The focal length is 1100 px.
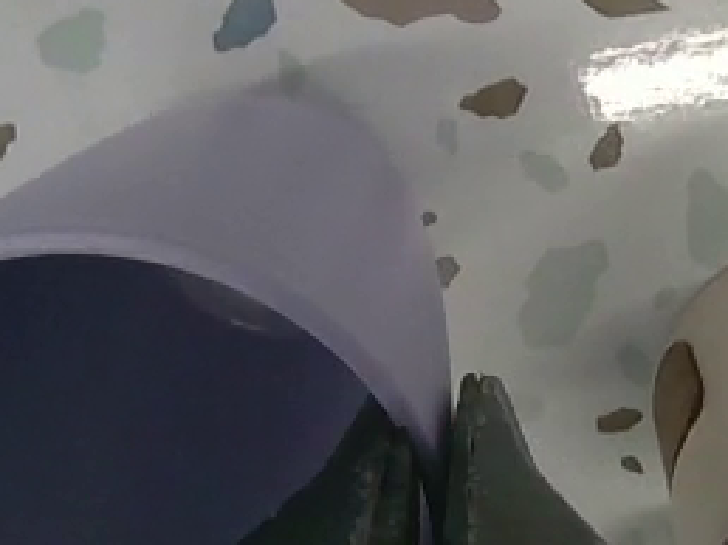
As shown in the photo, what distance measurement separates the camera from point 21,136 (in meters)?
0.23

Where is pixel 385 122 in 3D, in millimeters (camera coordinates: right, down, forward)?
(5, -30, 223)

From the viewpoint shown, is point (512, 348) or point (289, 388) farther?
point (512, 348)

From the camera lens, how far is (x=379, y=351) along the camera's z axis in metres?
0.12

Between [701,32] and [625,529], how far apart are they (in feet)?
0.39

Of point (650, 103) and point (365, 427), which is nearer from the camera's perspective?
point (365, 427)

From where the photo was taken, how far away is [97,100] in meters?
0.23

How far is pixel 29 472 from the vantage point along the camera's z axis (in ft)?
0.56

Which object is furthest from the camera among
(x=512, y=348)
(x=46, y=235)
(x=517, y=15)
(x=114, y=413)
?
(x=512, y=348)

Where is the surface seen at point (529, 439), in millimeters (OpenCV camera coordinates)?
(38, 38, 250)

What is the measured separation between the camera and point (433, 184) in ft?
0.74

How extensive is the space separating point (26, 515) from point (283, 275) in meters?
0.07

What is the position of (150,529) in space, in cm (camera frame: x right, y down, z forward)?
(-3.2, 3.9, 17.7)

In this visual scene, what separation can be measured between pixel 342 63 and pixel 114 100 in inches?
1.85

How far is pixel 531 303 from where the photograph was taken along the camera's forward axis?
0.24 metres

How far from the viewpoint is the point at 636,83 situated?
0.21 meters

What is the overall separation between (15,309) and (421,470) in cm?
8.5

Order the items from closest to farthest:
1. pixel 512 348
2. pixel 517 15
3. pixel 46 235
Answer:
pixel 46 235 → pixel 517 15 → pixel 512 348

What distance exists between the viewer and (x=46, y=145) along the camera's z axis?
0.765 feet

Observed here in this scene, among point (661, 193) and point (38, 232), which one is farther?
point (661, 193)

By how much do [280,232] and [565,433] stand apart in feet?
0.44

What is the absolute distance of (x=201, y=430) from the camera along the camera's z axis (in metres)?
0.20

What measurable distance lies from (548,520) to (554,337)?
14.7cm
